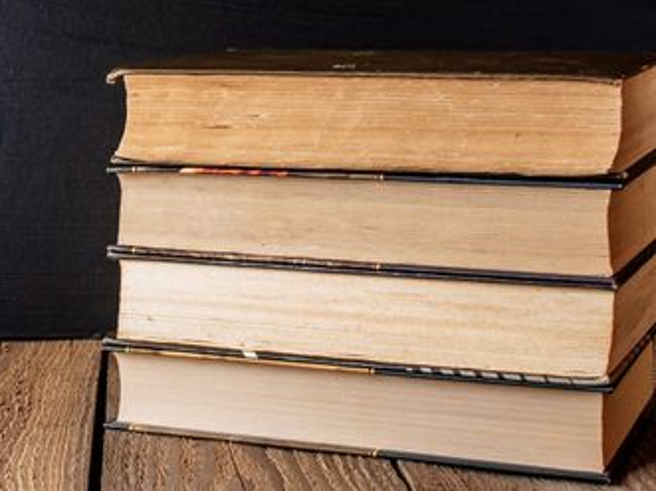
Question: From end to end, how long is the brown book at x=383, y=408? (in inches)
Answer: 8.1 in

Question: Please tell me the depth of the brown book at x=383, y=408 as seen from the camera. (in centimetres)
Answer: 73.4 cm

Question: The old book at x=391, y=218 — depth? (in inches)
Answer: 28.4 in

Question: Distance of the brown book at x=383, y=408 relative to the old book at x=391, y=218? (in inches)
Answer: 3.1 in

